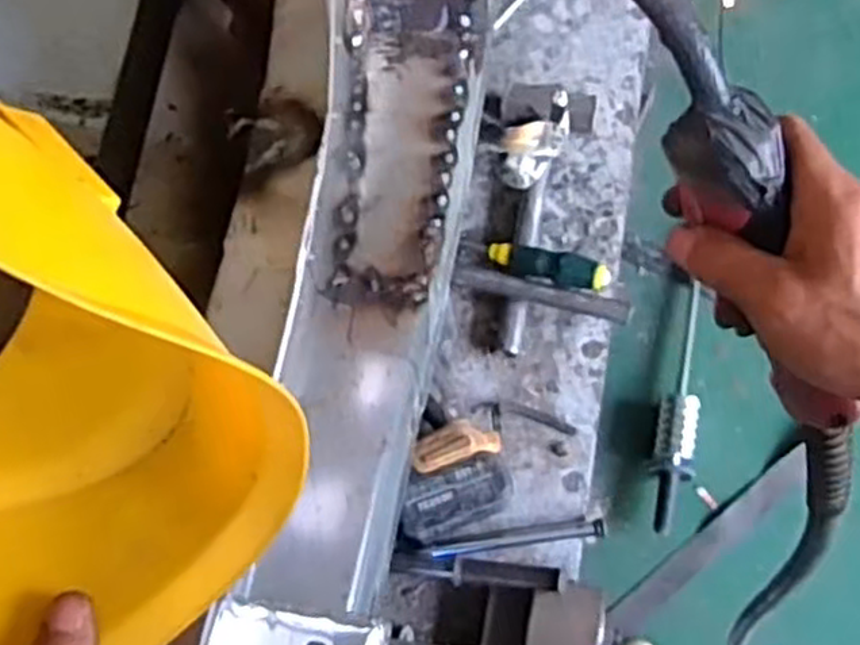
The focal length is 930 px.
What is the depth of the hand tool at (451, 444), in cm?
90.8
